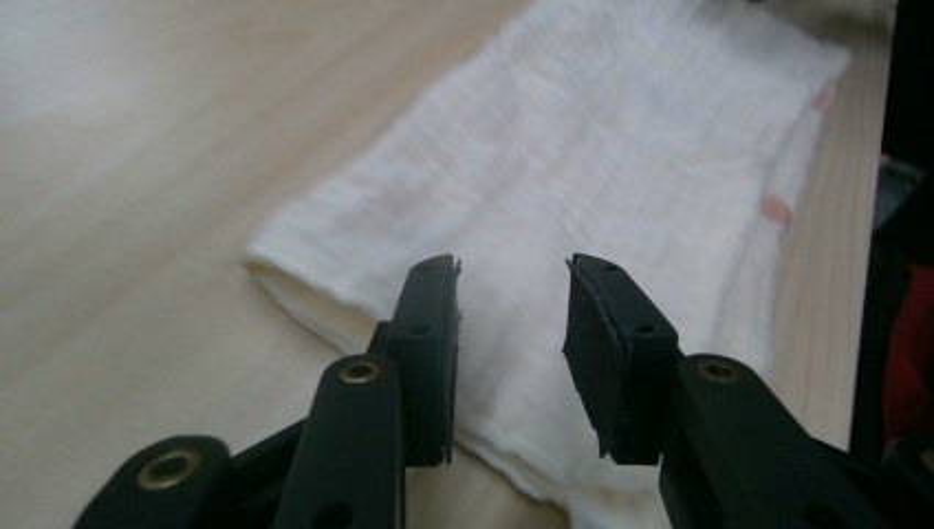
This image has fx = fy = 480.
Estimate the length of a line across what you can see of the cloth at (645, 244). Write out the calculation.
Real size ≈ 14.8 cm
Endpoints: (423, 95), (767, 326)
Size in the image = √((767 - 423)² + (326 - 95)²) = 414 px
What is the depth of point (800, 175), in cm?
21.3
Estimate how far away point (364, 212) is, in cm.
15.4
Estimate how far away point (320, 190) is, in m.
0.153
